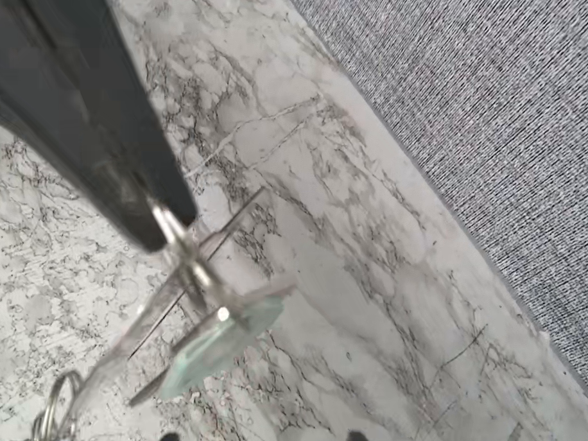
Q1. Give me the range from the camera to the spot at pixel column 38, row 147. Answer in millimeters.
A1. The z-distance from the camera to the spot at pixel column 38, row 147 is 62 mm.

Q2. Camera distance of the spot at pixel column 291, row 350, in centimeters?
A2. The estimated depth of the spot at pixel column 291, row 350 from the camera is 43.9 cm.

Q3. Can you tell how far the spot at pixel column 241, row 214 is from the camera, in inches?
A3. The estimated depth of the spot at pixel column 241, row 214 from the camera is 19.6 in.

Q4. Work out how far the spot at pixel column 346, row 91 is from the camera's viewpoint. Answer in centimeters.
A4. From where the picture was taken, the spot at pixel column 346, row 91 is about 70.4 cm away.

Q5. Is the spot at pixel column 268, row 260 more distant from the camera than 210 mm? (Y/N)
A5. Y

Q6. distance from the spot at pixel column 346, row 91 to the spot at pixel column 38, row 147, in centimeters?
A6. The 3D distance between the spot at pixel column 346, row 91 and the spot at pixel column 38, row 147 comes to 68.0 cm.

